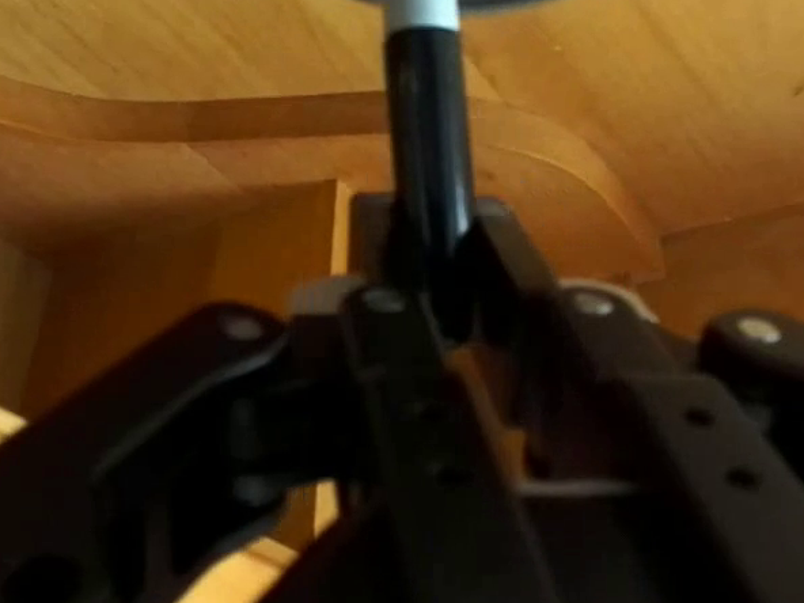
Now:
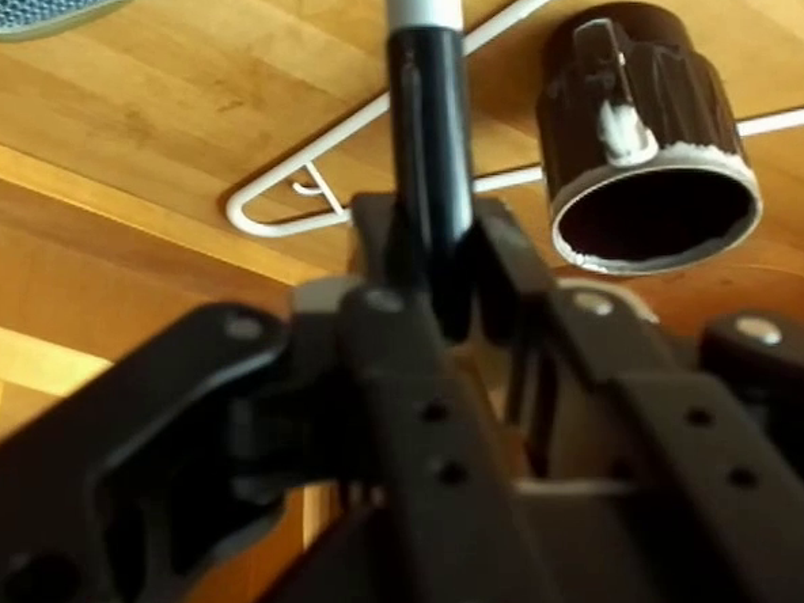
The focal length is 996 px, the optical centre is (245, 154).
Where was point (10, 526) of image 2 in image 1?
on the gripper
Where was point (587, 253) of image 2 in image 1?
out of view
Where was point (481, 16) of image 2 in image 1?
out of view
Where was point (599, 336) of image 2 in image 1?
on the gripper
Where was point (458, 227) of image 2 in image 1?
on the gripper
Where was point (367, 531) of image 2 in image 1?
on the gripper
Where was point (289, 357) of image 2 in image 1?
on the gripper
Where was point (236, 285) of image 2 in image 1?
out of view
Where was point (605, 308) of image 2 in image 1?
on the gripper
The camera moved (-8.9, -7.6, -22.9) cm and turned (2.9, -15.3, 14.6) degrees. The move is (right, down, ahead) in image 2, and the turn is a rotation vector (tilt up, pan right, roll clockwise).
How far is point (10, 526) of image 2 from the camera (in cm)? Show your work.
In image 1: it moves with the camera, so can't triangulate
Depth ≈ 8.8 cm
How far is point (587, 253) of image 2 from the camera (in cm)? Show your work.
In image 1: out of view, so can't triangulate
Depth ≈ 39.1 cm
